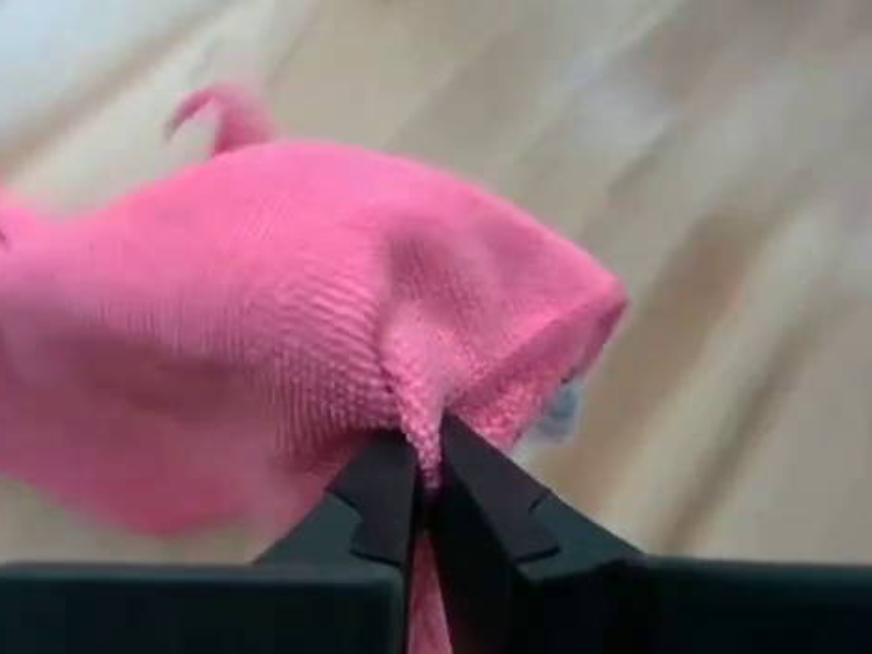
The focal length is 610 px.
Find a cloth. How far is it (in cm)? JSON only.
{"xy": [159, 354], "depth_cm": 12.2}
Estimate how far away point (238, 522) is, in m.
0.21
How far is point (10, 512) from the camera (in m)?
0.20
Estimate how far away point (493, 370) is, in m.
0.11
